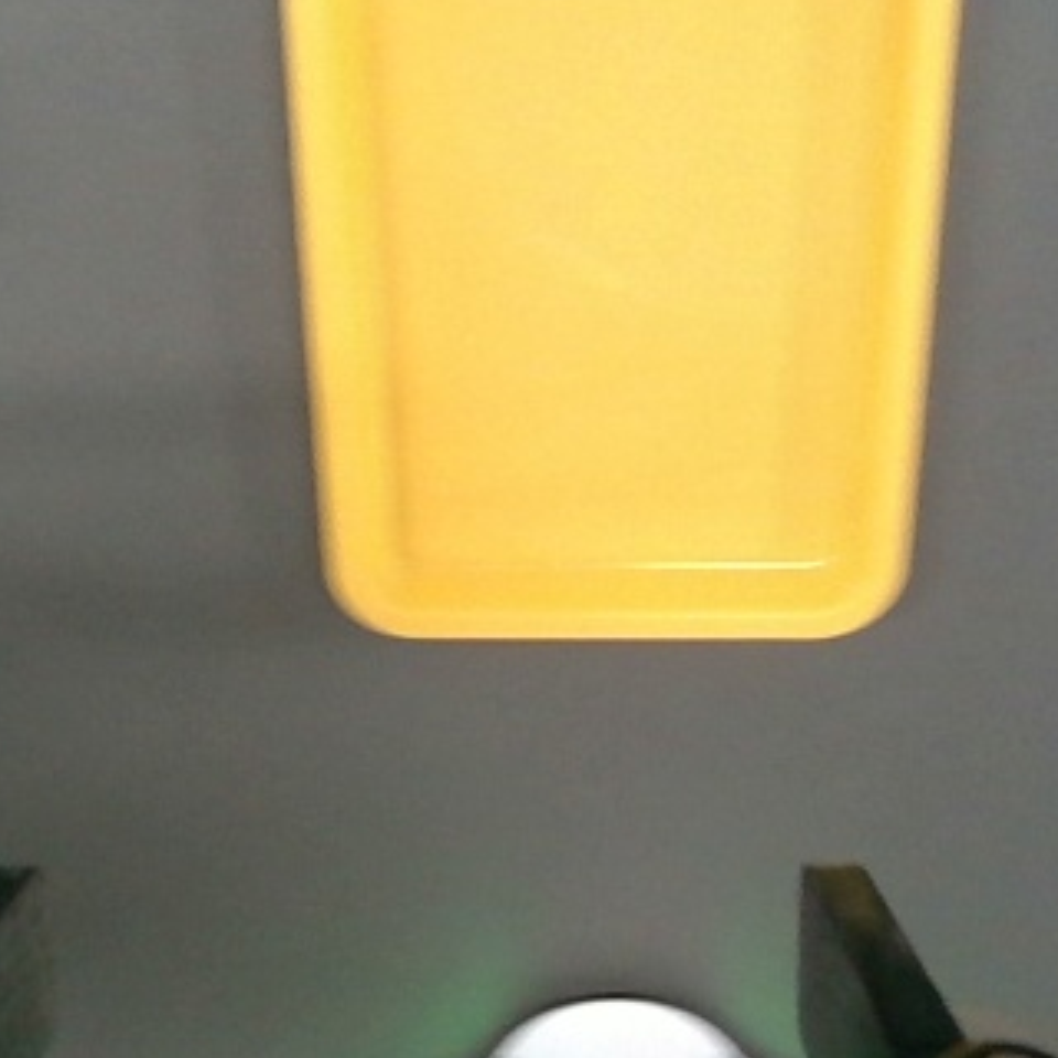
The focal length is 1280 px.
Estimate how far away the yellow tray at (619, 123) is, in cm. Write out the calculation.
Real size ≈ 27.0 cm
Opposite edges: (302, 256), (934, 256)
Size in pixels = 934 − 302 = 632 px
Depth = focal length × real size / size in pixels = 1280 × 27.0 / 632 = 54.7 cm
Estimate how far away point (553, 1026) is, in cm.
72.1
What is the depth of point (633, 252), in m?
0.572
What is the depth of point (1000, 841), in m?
0.676
